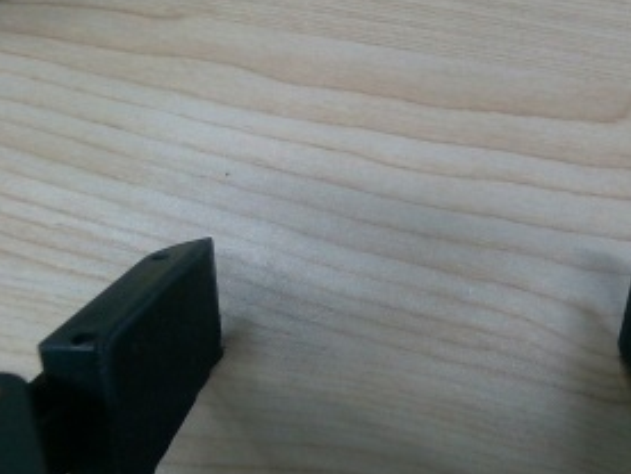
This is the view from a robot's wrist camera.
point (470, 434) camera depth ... 8.8 centimetres
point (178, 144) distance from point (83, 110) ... 3.0 centimetres
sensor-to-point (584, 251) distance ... 10.3 centimetres
